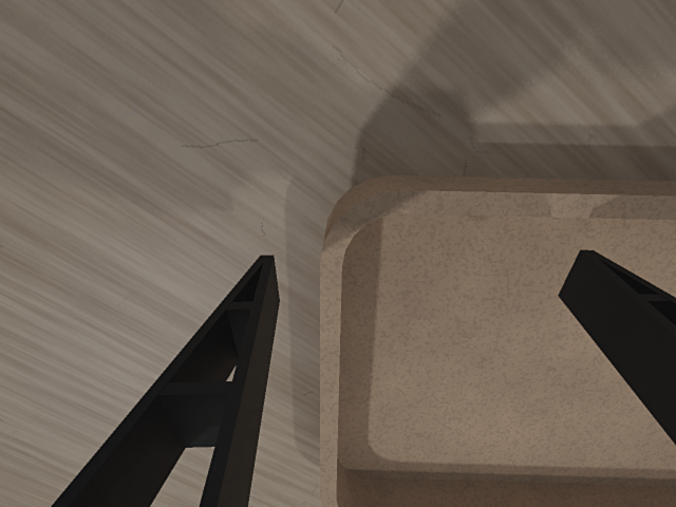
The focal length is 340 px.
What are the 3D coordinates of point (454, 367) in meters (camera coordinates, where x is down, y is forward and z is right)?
(0.054, 0.164, 0.056)

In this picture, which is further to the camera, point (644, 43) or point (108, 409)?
point (108, 409)

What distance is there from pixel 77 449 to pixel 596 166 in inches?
11.47

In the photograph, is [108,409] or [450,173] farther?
[108,409]

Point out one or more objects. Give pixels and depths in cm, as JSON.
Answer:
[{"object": "tray", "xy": [484, 345], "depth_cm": 15.9}]

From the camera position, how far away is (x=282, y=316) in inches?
6.25

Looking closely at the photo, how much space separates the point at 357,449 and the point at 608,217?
16.0 centimetres

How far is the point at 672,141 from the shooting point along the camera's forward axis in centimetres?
12.7

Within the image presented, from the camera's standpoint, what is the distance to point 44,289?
0.510 feet

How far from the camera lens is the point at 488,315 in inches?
6.02

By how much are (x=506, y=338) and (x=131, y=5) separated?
0.194 metres

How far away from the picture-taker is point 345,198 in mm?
129

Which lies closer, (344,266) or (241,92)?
(241,92)

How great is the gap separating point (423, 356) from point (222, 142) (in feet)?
0.418

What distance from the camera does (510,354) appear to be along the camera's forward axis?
0.161m

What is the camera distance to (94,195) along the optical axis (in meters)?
0.139

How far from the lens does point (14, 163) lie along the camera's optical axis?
0.134 metres

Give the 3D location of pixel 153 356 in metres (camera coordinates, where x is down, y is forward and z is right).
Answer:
(0.050, 0.169, -0.090)
